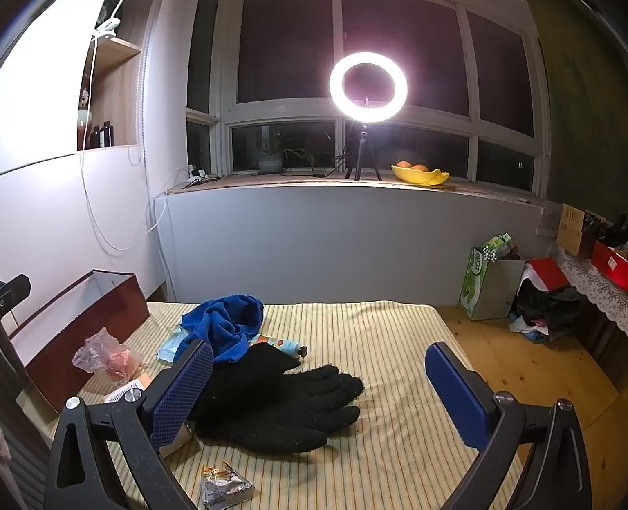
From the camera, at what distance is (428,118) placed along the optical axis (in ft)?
4.245

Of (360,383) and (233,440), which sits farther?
(360,383)

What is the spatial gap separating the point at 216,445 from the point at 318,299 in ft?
2.233

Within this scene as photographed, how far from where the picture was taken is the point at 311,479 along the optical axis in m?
0.180

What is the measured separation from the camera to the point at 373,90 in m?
0.725

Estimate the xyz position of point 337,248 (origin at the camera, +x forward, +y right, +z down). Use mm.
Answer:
(806, 76, -22)

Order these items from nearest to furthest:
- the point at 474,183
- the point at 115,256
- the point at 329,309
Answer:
the point at 329,309 → the point at 115,256 → the point at 474,183

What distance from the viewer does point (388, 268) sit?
831 mm

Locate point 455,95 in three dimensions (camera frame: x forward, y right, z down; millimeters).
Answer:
(1235, 933, -1086)

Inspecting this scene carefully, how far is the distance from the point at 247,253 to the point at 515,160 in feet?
6.398

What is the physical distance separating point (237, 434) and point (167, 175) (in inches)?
37.42

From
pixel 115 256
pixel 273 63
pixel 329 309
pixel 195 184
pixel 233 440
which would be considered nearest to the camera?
pixel 233 440

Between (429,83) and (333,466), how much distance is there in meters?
1.839

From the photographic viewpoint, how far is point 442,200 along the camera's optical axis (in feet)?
2.420

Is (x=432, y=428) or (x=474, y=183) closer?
(x=432, y=428)

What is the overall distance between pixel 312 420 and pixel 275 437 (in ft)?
0.162

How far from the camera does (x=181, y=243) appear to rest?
813mm

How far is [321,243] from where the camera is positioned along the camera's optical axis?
0.802 metres

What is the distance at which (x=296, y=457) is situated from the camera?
0.206 m

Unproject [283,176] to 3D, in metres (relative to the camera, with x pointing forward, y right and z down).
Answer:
(1.087, -0.136, -0.353)

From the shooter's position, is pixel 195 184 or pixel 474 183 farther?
pixel 474 183

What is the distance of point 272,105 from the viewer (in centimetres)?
128.6

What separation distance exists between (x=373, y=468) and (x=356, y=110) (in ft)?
2.996
